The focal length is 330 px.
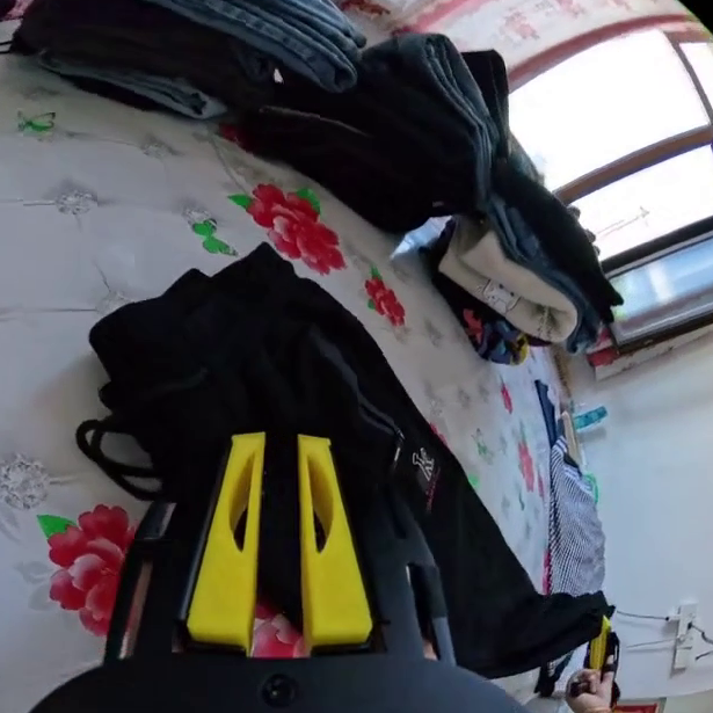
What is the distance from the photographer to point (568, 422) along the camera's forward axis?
2.014 m

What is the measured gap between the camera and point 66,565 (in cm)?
14.0

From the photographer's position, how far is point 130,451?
220 mm

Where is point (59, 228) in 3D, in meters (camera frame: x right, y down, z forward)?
(-0.294, -0.159, 0.243)

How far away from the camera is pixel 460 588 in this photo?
1.560 ft

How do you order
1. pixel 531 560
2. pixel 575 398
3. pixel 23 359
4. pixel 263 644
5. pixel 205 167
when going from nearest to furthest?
pixel 23 359 < pixel 263 644 < pixel 205 167 < pixel 531 560 < pixel 575 398

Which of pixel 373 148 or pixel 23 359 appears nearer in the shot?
pixel 23 359

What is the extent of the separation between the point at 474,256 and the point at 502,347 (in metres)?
0.290

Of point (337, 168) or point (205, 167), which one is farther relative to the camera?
point (337, 168)

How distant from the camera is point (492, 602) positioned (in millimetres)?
540

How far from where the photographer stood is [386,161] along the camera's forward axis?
0.636 meters

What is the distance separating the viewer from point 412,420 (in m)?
0.486

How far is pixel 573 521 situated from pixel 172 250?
5.466ft

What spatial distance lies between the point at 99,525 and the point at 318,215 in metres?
0.600

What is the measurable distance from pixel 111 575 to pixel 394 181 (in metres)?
0.791

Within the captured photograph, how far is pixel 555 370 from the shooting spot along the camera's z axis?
99.20 inches

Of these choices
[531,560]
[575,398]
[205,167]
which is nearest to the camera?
[205,167]

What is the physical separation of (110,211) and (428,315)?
0.653 metres

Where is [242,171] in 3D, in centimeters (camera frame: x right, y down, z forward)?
(-17.4, -32.8, 50.6)

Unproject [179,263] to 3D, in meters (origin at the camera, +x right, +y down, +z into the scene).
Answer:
(-0.195, -0.116, 0.338)

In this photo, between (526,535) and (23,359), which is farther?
(526,535)

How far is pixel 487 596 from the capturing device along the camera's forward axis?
53.8 centimetres

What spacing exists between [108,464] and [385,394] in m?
0.350
